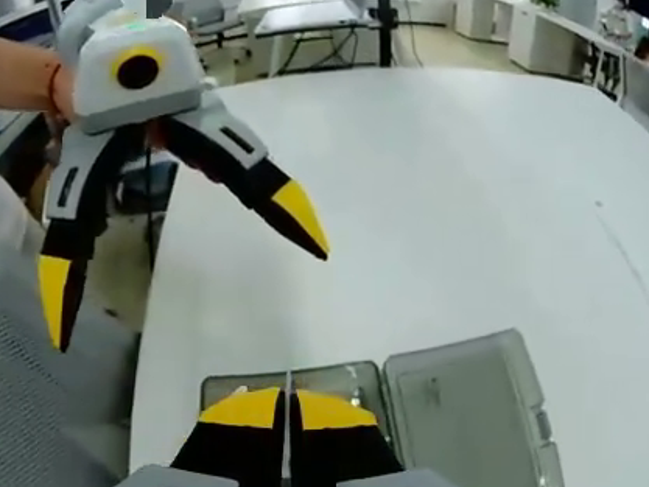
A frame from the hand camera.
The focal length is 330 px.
Taking depth into account, what's the distance between the spot at <396, 209> and the spot at <450, 434> in m? Round it. Reply in plain English.
Around 0.24 m, point to point.
Tell which is farther away: the spot at <385, 157> or the spot at <100, 437>. Reply in plain English.
It's the spot at <385, 157>.
what is distance of the spot at <164, 330> to the camera
(Unit: m) Round it. Reply in plain English.
The depth is 0.27 m.
